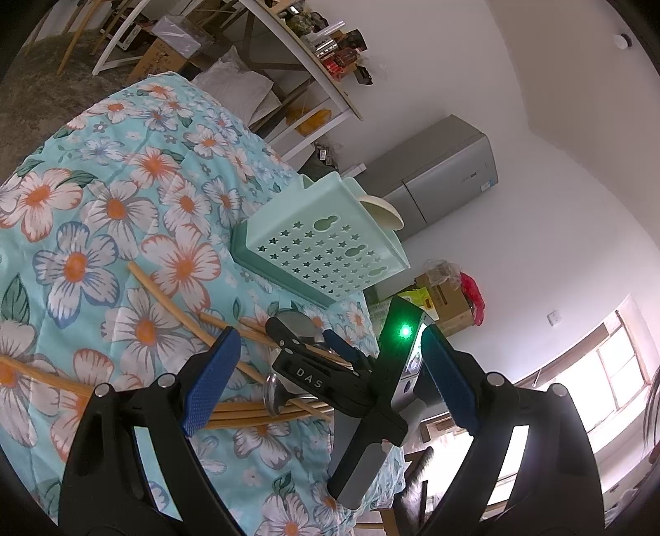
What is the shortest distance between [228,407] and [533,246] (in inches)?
92.64

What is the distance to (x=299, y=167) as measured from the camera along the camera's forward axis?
6.096 feet

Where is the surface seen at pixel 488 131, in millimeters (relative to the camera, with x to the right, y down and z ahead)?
(1782, -1498, 2205)

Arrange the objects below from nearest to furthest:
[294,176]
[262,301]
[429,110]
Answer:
[262,301] → [294,176] → [429,110]

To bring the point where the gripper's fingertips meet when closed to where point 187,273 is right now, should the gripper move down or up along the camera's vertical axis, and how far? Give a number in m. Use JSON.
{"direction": "up", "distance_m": 0.026}

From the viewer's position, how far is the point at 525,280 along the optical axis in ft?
5.250

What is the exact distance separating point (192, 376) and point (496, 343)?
2033mm

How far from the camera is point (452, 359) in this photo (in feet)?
0.267

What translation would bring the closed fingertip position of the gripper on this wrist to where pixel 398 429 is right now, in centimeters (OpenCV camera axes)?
(5.0, 9.0, 2.5)

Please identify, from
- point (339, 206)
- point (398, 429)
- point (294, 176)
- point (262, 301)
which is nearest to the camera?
point (398, 429)

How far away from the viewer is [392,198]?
2.071 metres

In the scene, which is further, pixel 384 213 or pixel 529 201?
pixel 529 201

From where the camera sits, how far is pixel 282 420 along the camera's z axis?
0.621ft

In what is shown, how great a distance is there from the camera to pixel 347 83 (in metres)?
1.809

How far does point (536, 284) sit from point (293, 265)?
6.805ft

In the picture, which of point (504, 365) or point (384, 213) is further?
point (504, 365)

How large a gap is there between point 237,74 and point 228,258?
1358mm

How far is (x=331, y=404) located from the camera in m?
0.171

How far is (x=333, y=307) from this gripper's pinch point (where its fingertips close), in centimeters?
27.2

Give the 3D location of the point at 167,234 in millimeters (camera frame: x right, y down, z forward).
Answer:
(-131, -22, 170)

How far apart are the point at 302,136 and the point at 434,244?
1.532 meters

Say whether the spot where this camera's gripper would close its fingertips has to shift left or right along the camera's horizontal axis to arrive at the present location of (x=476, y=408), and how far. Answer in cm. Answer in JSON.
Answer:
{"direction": "right", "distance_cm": 4.4}

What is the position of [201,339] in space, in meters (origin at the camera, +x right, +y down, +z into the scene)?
(-0.098, 0.058, 0.167)

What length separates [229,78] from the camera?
40.03 inches

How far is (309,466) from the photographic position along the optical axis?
0.180 m

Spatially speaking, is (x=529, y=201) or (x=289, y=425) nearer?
(x=289, y=425)

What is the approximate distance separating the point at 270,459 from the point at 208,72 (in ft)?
4.787
